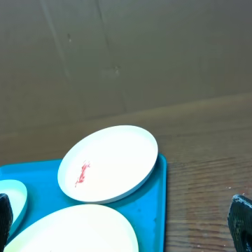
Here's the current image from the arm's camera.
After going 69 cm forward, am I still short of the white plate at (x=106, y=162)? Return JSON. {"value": false}
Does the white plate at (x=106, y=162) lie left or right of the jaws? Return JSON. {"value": "left"}
